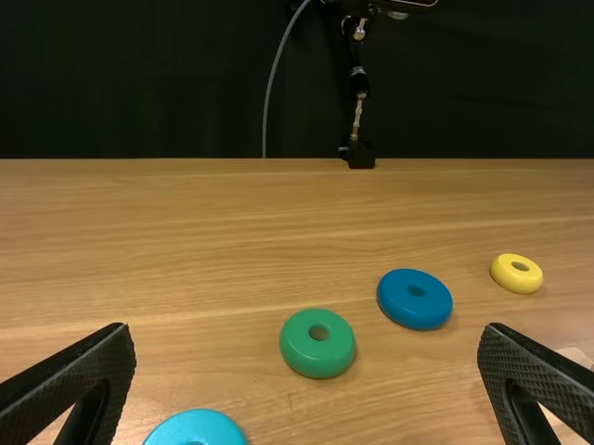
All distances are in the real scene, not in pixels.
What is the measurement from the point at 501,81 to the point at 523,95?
69mm

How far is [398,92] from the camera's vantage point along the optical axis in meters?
0.698

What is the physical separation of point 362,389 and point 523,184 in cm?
54.3

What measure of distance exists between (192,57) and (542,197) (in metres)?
0.610

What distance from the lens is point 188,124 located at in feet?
2.040

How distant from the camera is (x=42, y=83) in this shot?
1.807 ft

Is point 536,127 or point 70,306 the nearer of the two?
point 70,306

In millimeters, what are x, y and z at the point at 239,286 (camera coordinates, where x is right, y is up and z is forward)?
(-56, -61, 337)

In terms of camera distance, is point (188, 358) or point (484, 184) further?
point (484, 184)

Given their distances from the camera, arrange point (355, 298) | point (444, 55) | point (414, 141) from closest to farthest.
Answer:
point (355, 298) → point (444, 55) → point (414, 141)

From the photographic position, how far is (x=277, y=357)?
0.899ft

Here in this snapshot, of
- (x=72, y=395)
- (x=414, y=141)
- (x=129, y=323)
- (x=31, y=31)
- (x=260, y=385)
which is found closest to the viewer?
(x=72, y=395)

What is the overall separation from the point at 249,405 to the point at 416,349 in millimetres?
140

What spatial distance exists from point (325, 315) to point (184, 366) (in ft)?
0.366

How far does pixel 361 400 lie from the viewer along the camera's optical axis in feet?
0.819

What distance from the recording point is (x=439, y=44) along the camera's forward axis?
66.8cm

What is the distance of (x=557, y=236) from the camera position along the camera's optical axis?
0.475 m

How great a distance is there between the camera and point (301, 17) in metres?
0.577

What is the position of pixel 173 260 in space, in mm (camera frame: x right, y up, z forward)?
(-126, -40, 360)

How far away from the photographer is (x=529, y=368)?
6.6 cm

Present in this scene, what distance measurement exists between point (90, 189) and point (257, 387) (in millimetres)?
362

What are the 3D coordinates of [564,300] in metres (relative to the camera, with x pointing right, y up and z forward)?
(0.268, -0.081, 0.363)

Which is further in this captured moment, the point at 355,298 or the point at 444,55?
the point at 444,55
